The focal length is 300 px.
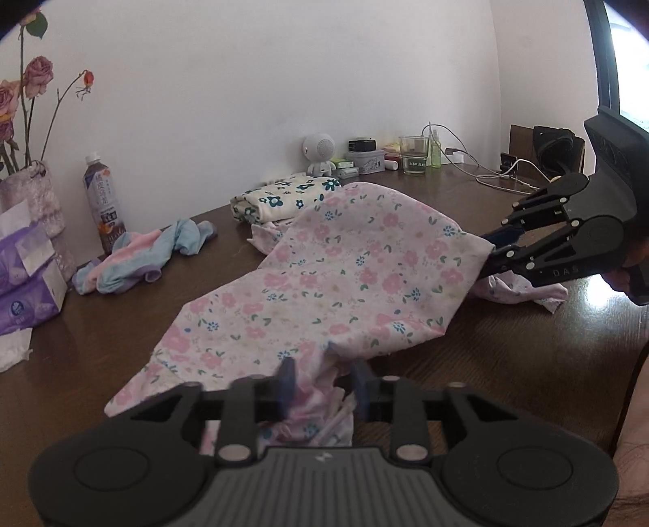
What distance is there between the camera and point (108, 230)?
18.31 inches

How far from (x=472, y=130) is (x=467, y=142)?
0.251 feet

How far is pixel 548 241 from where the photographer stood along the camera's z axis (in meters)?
0.18

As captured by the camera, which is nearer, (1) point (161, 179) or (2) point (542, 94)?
(1) point (161, 179)

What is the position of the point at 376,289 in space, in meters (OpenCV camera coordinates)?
(0.041, -0.003, 0.235)

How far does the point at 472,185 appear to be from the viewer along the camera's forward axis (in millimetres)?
652

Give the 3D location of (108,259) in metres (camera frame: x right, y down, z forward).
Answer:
(-0.328, -0.051, 0.370)

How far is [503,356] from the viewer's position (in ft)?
0.68

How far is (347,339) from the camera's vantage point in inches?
6.62

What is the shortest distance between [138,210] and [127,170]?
0.09 m

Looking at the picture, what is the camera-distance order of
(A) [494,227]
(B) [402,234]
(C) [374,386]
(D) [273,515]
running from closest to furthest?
(D) [273,515]
(C) [374,386]
(B) [402,234]
(A) [494,227]

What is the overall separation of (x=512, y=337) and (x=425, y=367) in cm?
8.9

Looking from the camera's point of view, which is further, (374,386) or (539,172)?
(539,172)

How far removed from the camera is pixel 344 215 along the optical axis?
0.28 meters

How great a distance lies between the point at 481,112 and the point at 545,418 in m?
1.52

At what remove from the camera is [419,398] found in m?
0.09

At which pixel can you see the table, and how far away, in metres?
(507,365), 0.198 metres

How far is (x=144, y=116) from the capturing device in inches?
18.31
